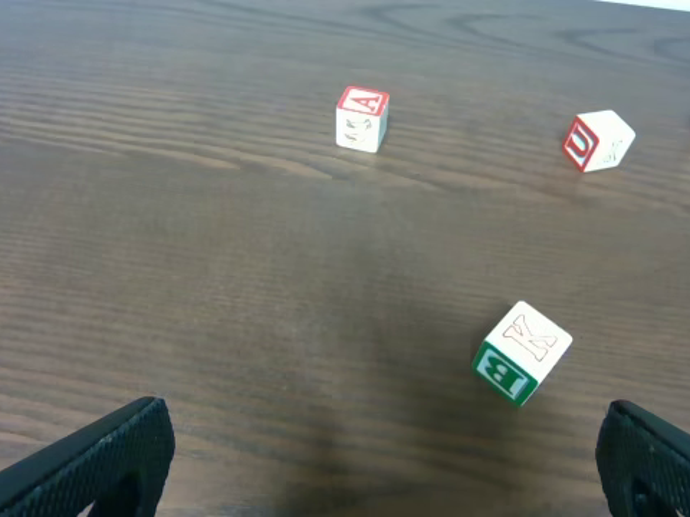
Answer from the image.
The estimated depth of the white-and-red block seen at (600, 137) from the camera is 0.310 meters.
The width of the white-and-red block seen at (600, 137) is 0.043 meters.
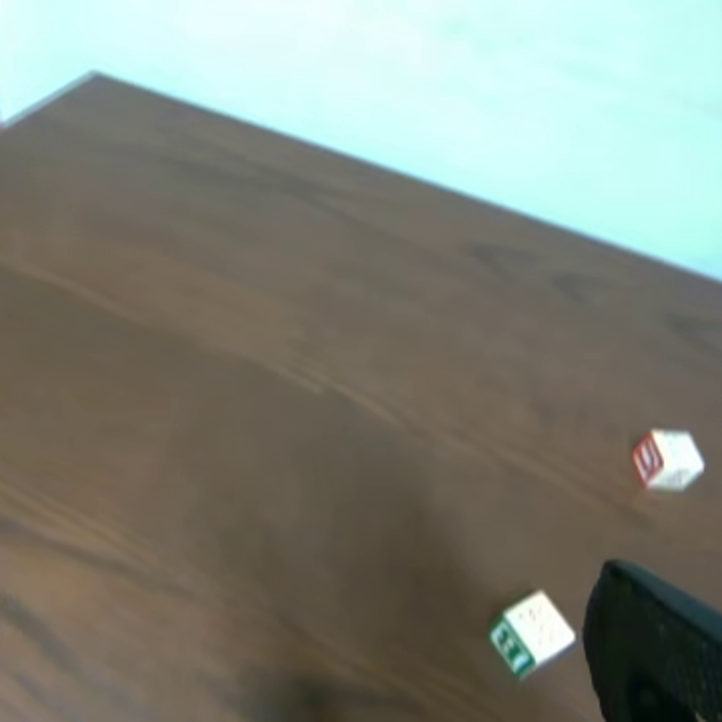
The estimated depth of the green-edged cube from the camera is 0.355 meters.
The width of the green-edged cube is 0.040 meters.
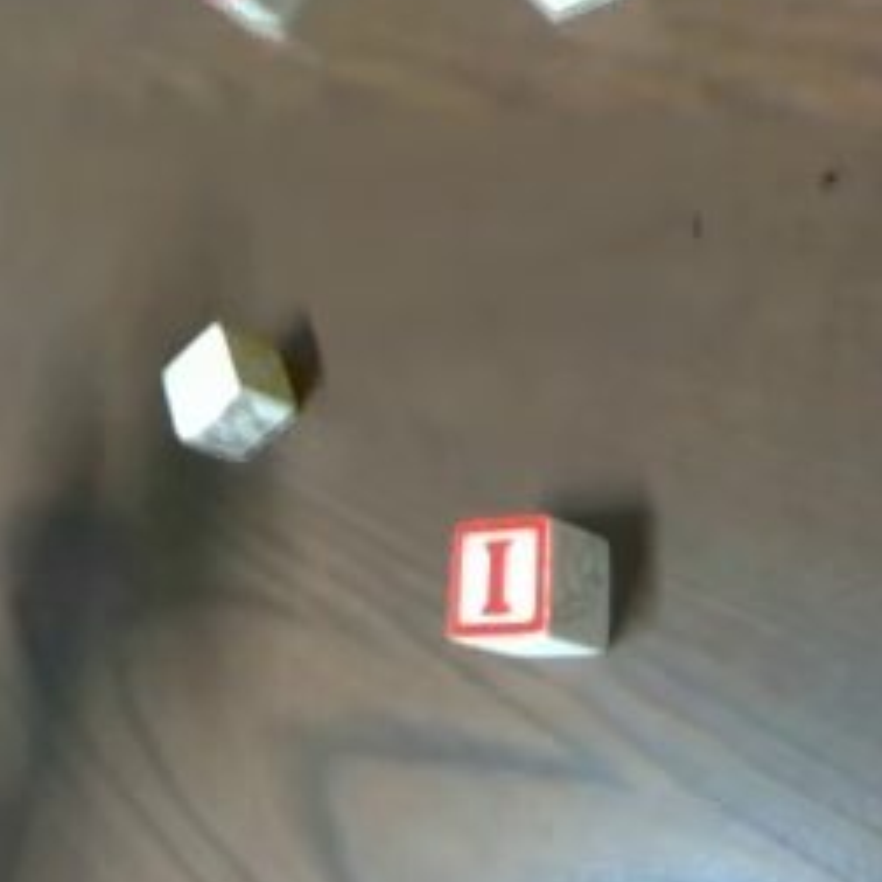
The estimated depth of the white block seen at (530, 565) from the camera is 0.280 meters.
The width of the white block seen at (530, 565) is 0.040 meters.
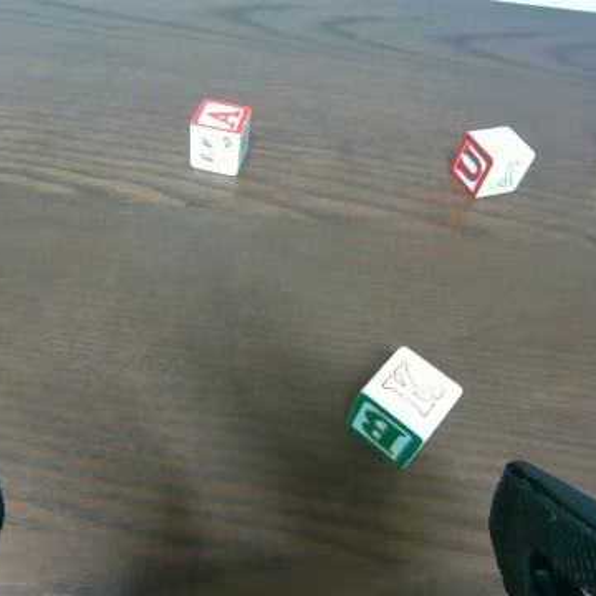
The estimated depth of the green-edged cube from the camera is 0.206 meters.
